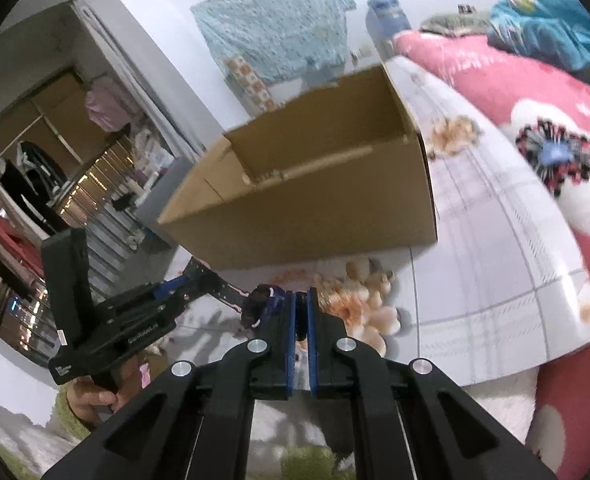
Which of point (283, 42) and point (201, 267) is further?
point (283, 42)

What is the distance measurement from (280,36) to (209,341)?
224.5cm

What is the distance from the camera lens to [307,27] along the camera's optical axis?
1466 millimetres

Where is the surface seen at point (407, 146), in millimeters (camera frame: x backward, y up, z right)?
(-130, 57, 68)

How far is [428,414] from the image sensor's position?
46 mm

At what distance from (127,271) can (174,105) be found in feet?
5.12

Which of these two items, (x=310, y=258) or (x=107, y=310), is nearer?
(x=107, y=310)

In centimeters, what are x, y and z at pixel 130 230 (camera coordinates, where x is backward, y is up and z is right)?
(-225.5, 10.2, -179.6)

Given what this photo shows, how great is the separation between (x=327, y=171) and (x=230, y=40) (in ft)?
7.59

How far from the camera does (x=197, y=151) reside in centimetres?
188.3

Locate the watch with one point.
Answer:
(261, 301)

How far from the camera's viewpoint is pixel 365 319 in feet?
0.64

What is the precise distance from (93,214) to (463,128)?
2870mm

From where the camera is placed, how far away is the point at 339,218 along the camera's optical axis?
7.77 inches

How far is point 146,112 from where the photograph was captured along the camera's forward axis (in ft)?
4.98

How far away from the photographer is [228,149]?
0.41 meters

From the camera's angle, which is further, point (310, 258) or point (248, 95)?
point (248, 95)

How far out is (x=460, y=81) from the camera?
0.986ft
